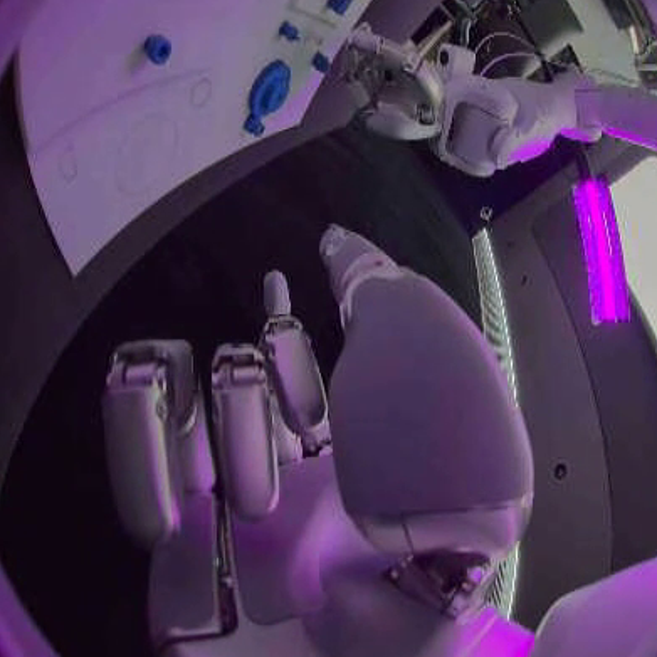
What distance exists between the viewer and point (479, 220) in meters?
2.415

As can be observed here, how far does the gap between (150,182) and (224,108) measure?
9.4cm

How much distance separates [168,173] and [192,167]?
0.033 metres

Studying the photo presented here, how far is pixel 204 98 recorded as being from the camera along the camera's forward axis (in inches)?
5.64

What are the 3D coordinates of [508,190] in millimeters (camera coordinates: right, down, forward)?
(2182, -1346, 2033)

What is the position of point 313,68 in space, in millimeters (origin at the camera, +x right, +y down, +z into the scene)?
(-26, -301, 244)

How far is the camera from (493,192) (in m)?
2.133

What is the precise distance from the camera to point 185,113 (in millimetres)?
138

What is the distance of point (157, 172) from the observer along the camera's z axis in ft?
0.509

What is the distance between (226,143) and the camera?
22.2 centimetres

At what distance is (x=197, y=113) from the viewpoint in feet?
0.493

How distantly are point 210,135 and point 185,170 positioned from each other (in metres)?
0.040

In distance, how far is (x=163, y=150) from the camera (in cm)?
14.5

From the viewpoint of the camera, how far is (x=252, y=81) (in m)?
0.178

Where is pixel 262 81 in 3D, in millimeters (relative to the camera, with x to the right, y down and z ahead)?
(-72, -208, 180)
